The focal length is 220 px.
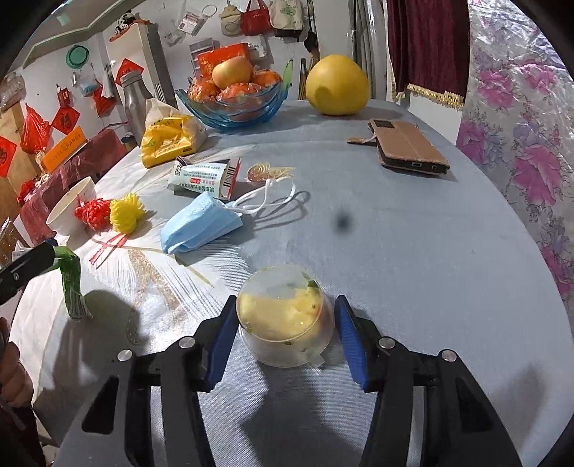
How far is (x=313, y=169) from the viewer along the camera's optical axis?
0.24m

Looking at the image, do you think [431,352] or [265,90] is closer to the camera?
[431,352]

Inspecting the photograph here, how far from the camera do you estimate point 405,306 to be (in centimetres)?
12.3

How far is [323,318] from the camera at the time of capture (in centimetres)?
10.8

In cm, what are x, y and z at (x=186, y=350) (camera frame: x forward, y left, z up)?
(7.0, 3.9, -4.0)

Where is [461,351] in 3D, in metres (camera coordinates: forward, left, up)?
(0.094, -0.107, -0.066)

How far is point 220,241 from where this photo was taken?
184 millimetres

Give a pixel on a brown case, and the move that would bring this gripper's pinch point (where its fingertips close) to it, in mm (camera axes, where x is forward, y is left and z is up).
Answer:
[409,149], offset (90, -142, 149)

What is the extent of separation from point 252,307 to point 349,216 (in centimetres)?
11.6

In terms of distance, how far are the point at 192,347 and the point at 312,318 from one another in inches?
2.28

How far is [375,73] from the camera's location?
4.588ft

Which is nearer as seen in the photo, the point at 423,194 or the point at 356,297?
the point at 356,297

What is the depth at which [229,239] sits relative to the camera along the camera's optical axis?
0.602ft

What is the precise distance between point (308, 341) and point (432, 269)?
10.6 cm

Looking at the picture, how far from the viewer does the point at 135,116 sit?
0.33m

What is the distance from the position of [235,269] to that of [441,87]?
2.504 ft

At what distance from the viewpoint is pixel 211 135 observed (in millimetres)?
394
